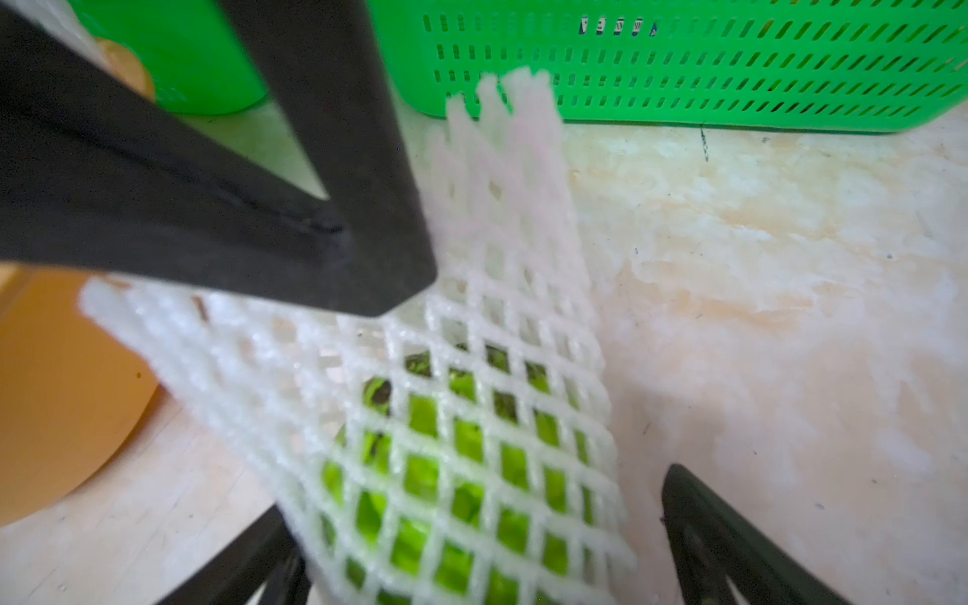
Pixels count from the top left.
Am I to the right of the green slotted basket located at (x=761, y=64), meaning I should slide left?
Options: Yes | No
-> No
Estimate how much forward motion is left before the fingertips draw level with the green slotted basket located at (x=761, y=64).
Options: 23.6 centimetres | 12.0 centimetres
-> 12.0 centimetres
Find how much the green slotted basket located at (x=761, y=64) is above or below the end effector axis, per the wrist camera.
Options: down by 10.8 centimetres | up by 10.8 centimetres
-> up by 10.8 centimetres
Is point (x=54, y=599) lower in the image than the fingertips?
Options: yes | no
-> yes
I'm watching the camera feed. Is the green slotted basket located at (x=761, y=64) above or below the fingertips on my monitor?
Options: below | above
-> above
